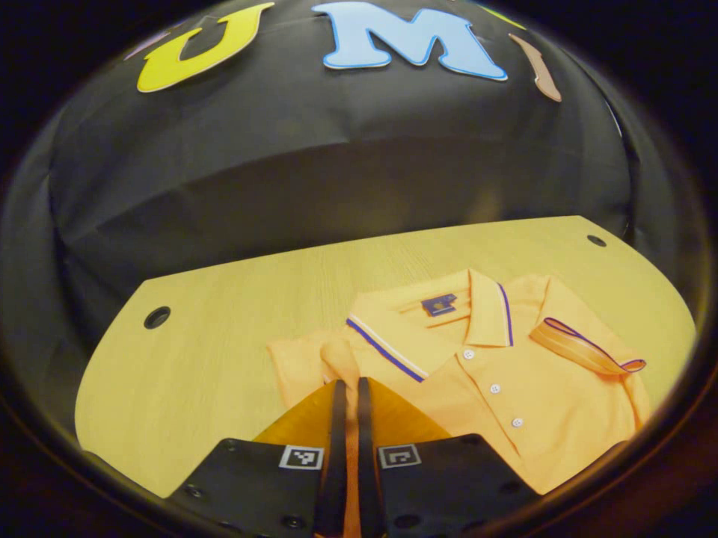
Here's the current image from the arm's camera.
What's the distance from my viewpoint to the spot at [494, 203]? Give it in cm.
43.5
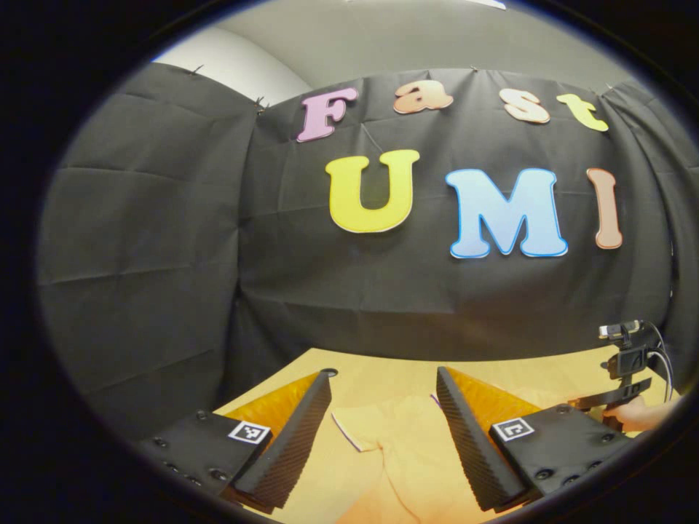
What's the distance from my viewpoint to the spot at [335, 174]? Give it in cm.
90.8
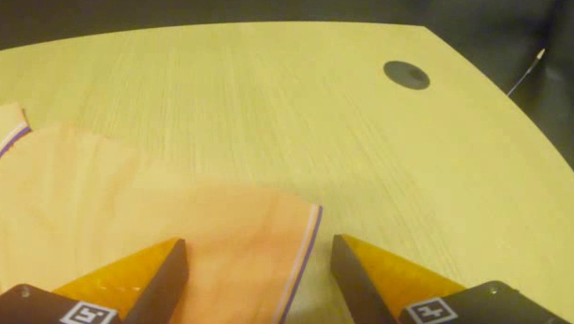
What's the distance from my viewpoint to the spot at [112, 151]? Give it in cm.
17.1
